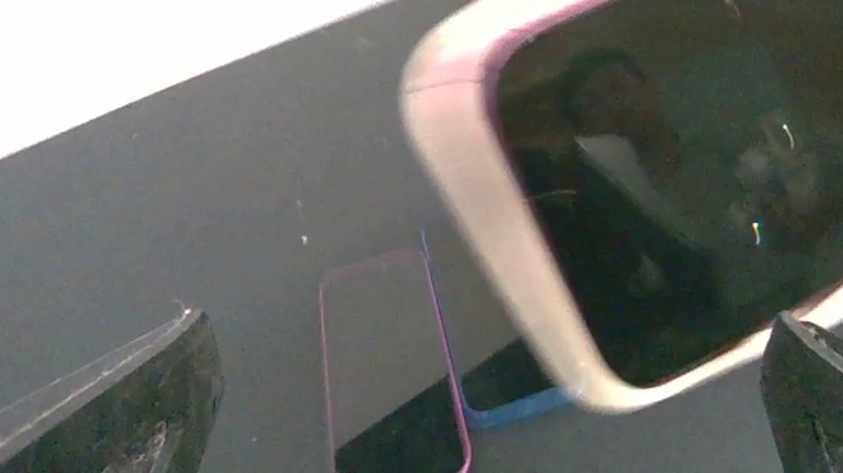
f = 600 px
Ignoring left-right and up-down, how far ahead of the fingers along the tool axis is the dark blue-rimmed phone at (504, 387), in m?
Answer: 0.163 metres.
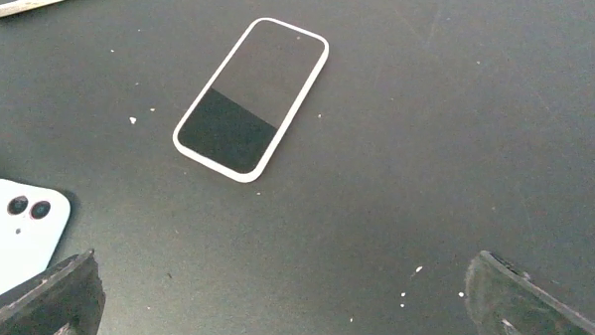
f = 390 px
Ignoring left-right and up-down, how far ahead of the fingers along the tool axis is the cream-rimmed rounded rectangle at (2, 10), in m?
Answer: 0.305 metres.
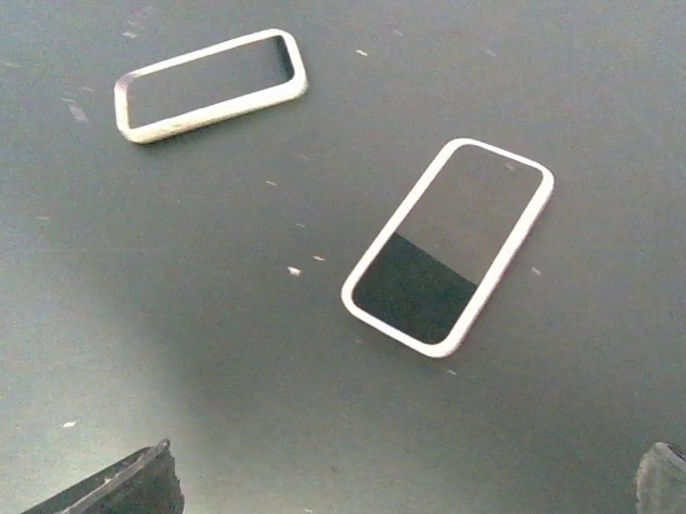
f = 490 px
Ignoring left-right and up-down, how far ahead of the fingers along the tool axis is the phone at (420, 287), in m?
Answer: 0.198 metres.
